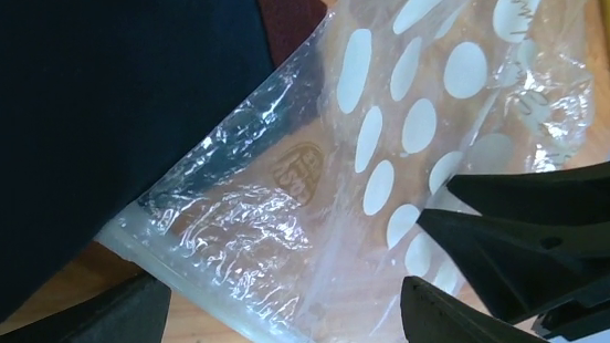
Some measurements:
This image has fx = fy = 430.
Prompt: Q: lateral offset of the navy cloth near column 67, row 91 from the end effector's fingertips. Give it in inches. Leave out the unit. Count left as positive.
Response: 1.8

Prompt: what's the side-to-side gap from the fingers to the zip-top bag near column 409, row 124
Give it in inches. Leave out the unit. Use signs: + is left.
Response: -2.6

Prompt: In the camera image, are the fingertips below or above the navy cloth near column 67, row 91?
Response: below

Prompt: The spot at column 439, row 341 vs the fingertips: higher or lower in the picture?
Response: lower

